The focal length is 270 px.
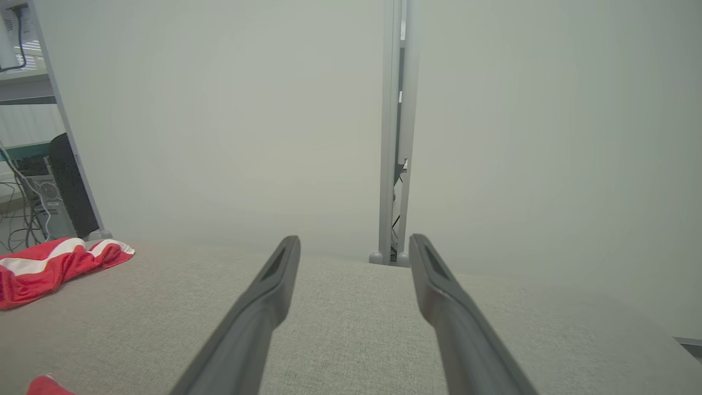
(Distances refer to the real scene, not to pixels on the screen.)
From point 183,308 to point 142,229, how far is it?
74.6cm

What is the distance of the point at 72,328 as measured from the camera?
300mm

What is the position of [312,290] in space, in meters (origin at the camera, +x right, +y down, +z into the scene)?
(-0.053, 0.098, 0.373)

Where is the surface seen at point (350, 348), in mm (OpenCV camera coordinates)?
(-1, 133, 277)

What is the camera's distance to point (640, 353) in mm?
277

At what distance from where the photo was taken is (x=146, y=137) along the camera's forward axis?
767mm

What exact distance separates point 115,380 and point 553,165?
2.539 ft

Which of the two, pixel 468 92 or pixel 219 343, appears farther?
pixel 468 92

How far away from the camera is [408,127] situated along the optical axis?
2.035ft

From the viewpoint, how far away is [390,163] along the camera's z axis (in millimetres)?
655

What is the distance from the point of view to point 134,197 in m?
0.851

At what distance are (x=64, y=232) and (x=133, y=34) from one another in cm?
126.0

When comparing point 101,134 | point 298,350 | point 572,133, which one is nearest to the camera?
point 298,350

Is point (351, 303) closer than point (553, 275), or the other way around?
point (351, 303)

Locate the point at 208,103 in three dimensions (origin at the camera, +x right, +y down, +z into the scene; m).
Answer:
(-0.368, -0.298, 0.694)

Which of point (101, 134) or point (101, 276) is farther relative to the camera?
point (101, 134)

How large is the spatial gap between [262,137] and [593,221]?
80.2cm

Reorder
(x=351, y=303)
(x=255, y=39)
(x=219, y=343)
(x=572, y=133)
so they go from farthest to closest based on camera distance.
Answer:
(x=255, y=39), (x=572, y=133), (x=351, y=303), (x=219, y=343)

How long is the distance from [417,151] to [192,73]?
1.954 ft

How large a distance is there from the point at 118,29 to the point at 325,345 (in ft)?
3.076

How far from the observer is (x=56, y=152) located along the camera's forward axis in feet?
3.664

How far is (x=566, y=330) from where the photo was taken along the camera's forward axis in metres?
0.308

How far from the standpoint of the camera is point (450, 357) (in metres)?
0.069
